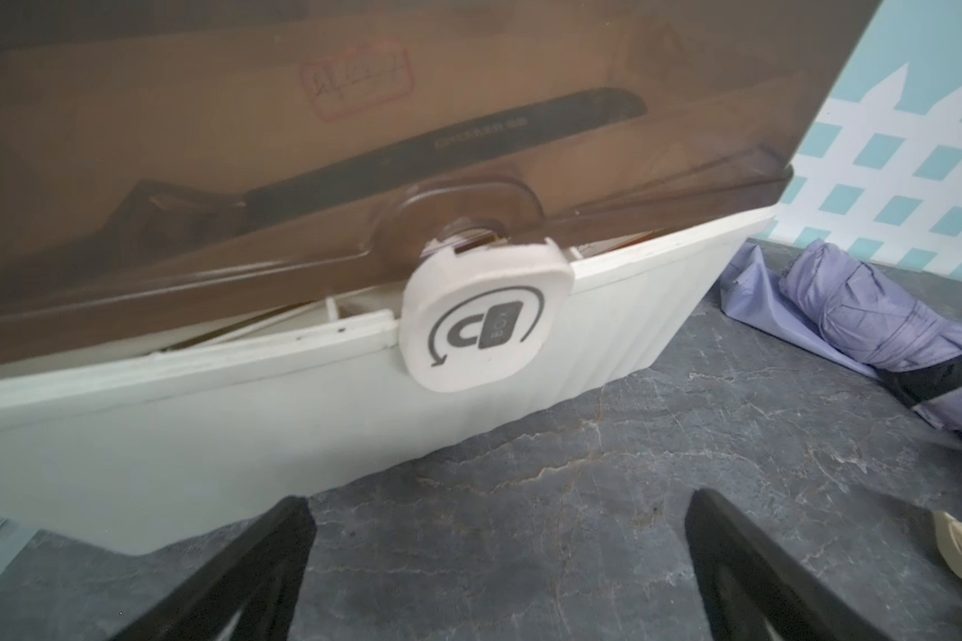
- Does the blue umbrella appear on the right-hand side relative to the gripper?
- Yes.
- Suppose you drive the end effector forward by 10 inches. Would you still come up short of the blue umbrella?
- No.
